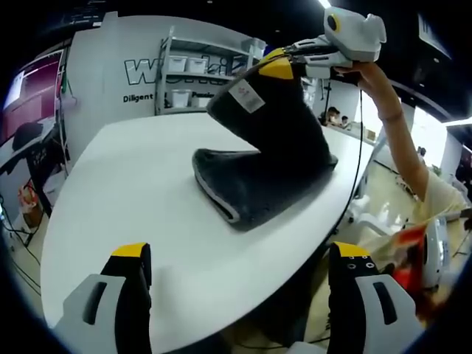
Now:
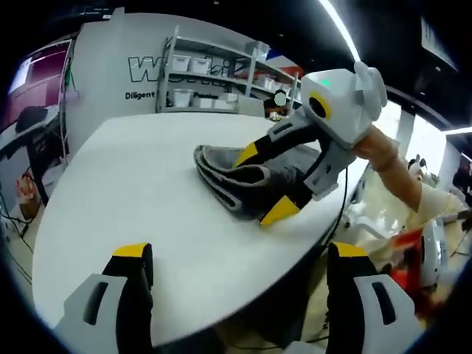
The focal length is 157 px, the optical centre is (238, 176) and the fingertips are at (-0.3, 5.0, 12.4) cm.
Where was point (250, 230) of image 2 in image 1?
[251, 235]
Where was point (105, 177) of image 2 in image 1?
[104, 187]
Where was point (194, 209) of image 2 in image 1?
[193, 217]
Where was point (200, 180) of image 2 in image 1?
[199, 187]
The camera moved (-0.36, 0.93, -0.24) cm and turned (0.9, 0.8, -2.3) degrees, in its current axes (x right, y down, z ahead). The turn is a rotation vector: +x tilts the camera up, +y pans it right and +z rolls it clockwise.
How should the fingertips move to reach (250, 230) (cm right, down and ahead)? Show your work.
Match in image 1: (251, 235)
Lens distortion: small
Corrected for the turn = (251, 235) rotated by (-0.9, -0.8, 2.3) degrees = (246, 238)
Parallax in y = 238 - 230 = 8 px, too small to triangulate
Depth ≈ 16.7 cm
Right of the camera ≈ 1.3 cm
Down from the camera ≈ 6.0 cm
From the fingertips = (right, down, depth) - fingertips = (1.3, 6.0, 16.7) - (-0.3, 5.0, 12.4) = (1.6, 1.0, 4.3) cm
Between the fingers? no
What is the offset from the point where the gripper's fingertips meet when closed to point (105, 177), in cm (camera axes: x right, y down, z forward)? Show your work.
Match in image 1: (104, 187)
Lens distortion: too large to triangulate
Depth ≈ 19.5 cm
Right of the camera ≈ -22.8 cm
Down from the camera ≈ 0.1 cm
From the fingertips = (right, down, depth) - fingertips = (-22.8, 0.1, 19.5) - (-0.3, 5.0, 12.4) = (-22.5, -4.9, 7.1) cm
Between the fingers? no
